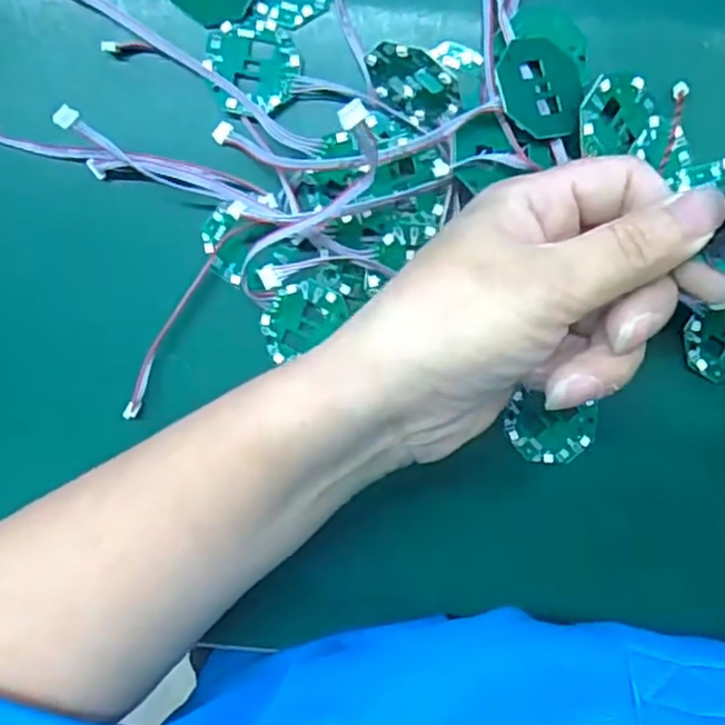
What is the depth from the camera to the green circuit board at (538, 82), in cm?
24.8
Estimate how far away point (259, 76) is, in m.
0.255
